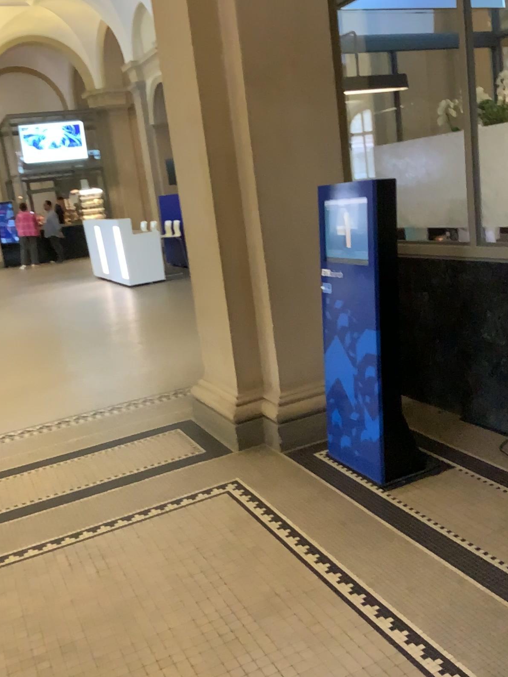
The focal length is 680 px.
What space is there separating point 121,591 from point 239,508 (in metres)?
0.72

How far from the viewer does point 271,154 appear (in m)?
3.59

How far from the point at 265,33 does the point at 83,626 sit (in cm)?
286

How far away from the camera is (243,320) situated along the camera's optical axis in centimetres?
383

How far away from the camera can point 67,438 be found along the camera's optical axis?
4.35 m

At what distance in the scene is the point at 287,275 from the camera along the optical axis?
12.3ft

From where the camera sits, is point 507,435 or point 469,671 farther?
point 507,435

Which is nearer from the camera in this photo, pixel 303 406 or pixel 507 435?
pixel 507 435

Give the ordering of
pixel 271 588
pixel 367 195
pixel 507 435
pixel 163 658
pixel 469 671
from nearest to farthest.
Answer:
pixel 469 671 → pixel 163 658 → pixel 271 588 → pixel 367 195 → pixel 507 435

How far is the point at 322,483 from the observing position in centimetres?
333

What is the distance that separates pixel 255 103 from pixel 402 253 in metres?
1.31

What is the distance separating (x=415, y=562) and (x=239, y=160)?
216cm

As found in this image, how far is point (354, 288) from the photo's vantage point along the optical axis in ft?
10.3

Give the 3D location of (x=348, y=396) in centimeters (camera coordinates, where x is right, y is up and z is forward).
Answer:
(45, -28, 327)

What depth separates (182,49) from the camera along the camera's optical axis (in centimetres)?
367

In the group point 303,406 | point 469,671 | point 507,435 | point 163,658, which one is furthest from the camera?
point 303,406

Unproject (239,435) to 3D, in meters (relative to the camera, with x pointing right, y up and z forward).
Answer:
(-0.08, -0.55, 3.89)

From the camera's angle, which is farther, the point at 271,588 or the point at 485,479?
the point at 485,479

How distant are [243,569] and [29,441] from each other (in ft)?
7.29

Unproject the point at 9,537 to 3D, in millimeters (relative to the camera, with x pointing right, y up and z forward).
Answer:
(-1121, -913, 3154)

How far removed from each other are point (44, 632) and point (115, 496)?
106 centimetres

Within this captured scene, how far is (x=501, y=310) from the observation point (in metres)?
3.49

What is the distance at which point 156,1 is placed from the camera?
3.67 m
